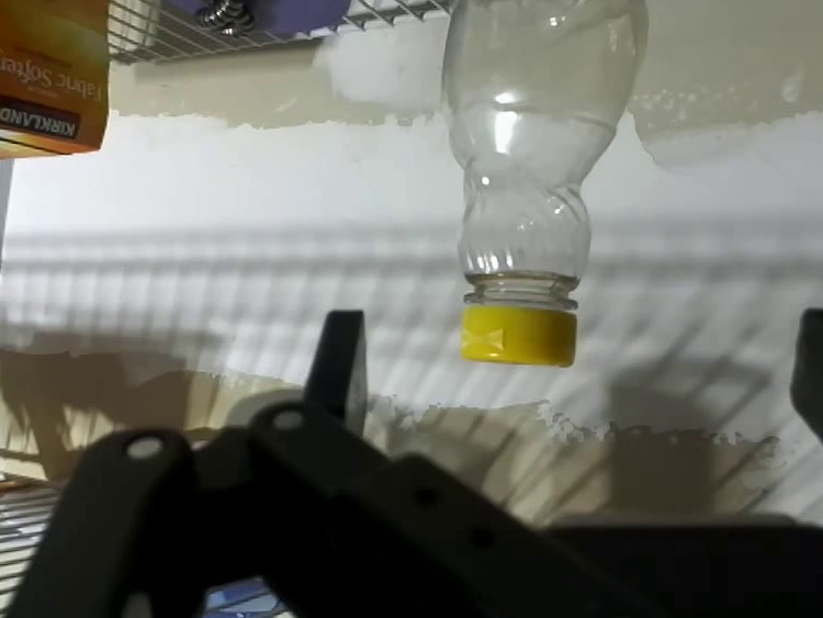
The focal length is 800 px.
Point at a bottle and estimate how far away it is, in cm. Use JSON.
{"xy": [548, 21], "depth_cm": 25.8}
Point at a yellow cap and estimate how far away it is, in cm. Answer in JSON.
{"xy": [514, 334], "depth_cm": 23.3}
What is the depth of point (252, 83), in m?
0.706
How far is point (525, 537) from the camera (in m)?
0.085
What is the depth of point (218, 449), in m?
0.115
